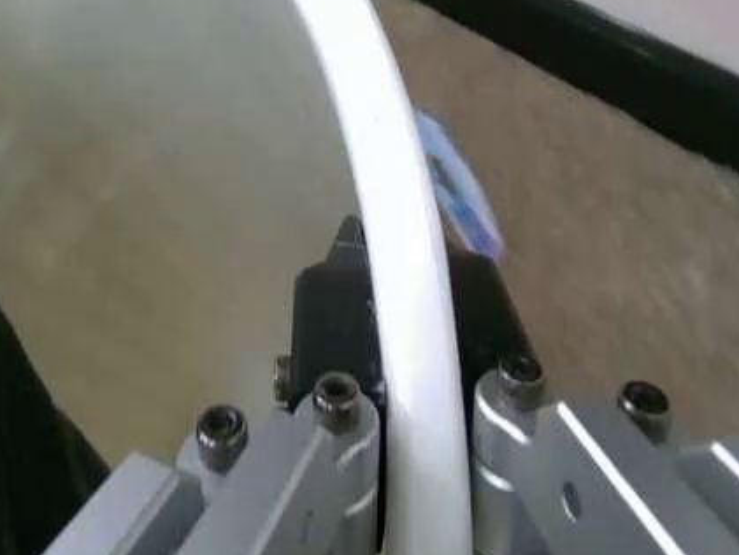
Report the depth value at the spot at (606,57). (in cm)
Depth: 35.8 cm.

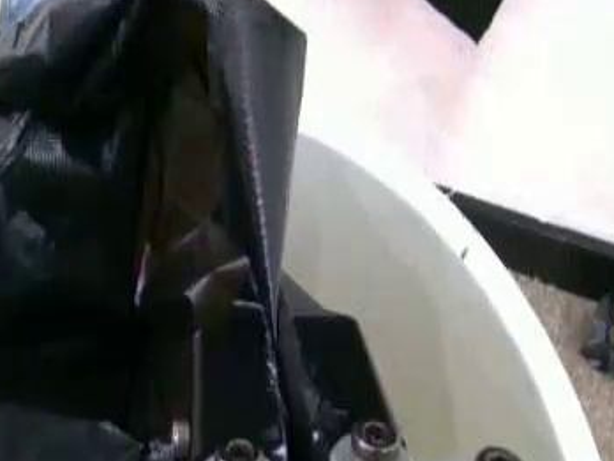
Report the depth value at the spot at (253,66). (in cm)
Depth: 12.2 cm.

